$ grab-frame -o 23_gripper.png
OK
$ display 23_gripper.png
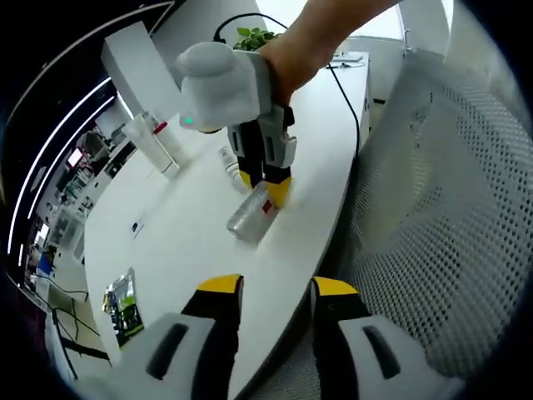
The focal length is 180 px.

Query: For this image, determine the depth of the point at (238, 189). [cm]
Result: 28.4
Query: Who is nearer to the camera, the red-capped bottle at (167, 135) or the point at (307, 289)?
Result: point at (307, 289)
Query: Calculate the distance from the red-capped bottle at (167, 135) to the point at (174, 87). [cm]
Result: 285.1
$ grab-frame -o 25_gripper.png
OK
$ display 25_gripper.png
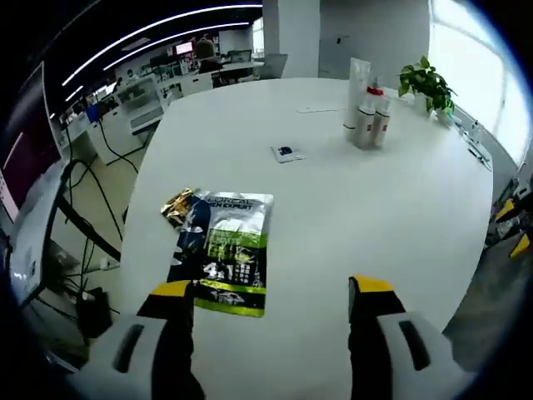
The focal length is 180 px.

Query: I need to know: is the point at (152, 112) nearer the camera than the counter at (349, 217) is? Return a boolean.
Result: False
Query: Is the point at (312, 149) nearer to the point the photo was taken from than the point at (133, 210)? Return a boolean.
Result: False
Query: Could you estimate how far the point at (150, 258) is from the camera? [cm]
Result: 18.6
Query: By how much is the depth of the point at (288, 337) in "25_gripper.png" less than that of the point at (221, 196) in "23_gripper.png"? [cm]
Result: 16.1
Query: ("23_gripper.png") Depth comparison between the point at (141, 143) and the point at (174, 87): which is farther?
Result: point at (174, 87)
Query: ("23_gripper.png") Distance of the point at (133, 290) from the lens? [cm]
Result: 22.0
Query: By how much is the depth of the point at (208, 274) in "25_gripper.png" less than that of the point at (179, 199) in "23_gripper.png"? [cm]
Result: 15.7
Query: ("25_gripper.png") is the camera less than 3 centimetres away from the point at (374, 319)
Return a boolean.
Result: False
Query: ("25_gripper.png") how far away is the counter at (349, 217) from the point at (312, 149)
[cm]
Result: 16.3
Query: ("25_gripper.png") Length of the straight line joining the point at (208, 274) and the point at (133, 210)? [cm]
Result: 19.8
